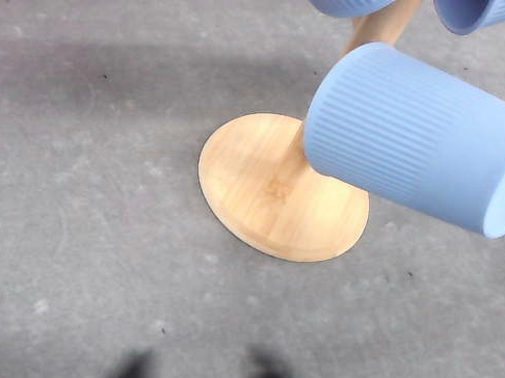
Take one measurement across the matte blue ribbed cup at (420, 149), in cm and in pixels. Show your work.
Real span ≈ 6.9 cm
Edge pixels: (400, 202), (449, 75)
Span in the image = √((449 − 400)² + (202 − 75)²) = 136 px
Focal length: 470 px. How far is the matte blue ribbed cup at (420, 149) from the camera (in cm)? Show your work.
Distance = focal length × real span ÷ span in the image = 470 × 6.9 ÷ 136 = 23.8 cm
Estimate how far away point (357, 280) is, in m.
0.380
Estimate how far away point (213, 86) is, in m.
0.460
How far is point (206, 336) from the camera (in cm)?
32.2
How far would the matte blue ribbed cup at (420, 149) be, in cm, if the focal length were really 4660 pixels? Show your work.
Distance = focal length × real span ÷ span in the image = 4660 × 6.9 ÷ 136 = 236.4 cm
